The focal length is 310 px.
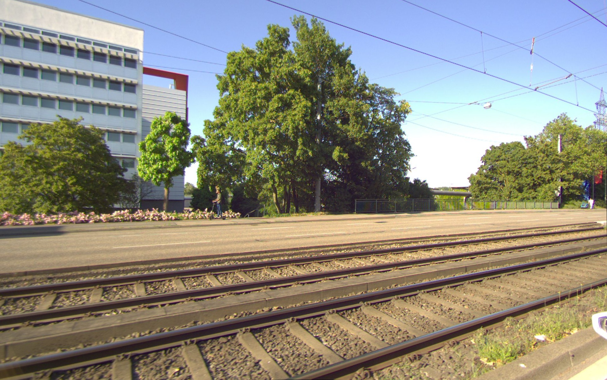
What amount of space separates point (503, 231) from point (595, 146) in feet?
174

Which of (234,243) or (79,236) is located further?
(79,236)

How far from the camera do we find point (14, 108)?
38275mm

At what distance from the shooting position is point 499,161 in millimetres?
51815

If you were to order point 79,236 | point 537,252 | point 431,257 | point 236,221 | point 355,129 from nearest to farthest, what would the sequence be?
point 431,257
point 537,252
point 79,236
point 236,221
point 355,129

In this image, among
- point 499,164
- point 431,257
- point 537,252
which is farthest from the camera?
point 499,164

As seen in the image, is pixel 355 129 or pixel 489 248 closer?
pixel 489 248

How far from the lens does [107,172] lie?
28.5m

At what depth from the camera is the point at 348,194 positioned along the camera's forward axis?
27803mm

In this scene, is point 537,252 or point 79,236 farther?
point 79,236

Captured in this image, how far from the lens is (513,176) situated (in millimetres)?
52422

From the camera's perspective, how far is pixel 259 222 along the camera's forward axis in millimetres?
18375

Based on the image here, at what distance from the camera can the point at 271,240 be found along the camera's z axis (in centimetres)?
1063

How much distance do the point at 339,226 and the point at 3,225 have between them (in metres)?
15.6

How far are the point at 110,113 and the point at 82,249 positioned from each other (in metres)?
41.7

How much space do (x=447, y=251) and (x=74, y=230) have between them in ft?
49.8

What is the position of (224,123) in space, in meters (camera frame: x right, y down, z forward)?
(-6.88, -5.62, 26.34)

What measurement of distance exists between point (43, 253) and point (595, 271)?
13.6 meters

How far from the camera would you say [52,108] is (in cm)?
4002

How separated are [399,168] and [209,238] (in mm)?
31685

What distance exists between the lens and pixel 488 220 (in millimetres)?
19152

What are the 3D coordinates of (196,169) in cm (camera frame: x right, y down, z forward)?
(-863, -175, 2467)

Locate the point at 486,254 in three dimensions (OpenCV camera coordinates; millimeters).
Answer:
(4757, 1578, 8195)
